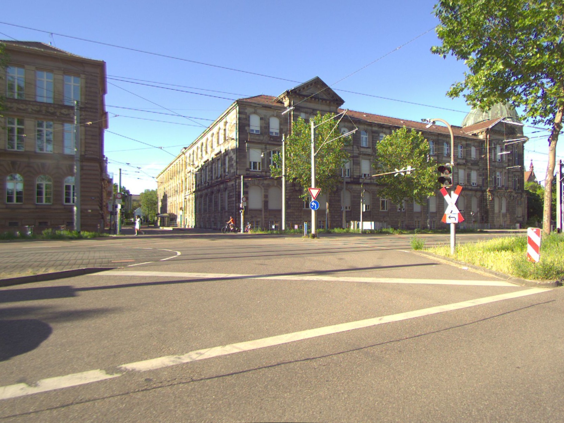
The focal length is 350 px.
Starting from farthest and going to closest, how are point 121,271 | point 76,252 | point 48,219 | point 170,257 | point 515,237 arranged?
point 48,219, point 515,237, point 76,252, point 170,257, point 121,271

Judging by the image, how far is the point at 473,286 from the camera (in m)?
7.23

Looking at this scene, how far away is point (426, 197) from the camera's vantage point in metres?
48.0

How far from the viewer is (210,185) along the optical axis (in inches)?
2070

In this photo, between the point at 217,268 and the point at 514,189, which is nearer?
the point at 217,268

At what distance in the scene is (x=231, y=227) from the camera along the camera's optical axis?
37406 mm

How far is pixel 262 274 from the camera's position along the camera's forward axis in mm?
8197

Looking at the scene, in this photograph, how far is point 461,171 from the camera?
199ft

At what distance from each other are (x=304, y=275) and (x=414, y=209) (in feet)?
170

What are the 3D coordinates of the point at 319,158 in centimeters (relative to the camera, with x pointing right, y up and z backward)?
(424, 567, -3855)

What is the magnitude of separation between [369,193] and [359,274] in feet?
146

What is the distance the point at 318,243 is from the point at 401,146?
28.8 m

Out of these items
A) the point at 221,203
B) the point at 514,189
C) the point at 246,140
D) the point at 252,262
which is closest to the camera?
the point at 252,262

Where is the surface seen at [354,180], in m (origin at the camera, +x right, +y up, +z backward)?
(10.42, 4.24, -49.72)

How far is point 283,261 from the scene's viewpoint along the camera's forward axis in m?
10.4

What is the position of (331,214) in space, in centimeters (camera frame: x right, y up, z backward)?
(667, -43, -4680)

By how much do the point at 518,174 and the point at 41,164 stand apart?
78399 mm

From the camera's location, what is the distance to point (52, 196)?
1294 inches

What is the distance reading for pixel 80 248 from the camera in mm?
13881

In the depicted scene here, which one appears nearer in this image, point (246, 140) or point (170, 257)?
point (170, 257)

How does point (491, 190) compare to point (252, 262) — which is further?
point (491, 190)

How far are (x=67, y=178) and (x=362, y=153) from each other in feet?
121

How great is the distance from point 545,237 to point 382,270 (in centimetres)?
881
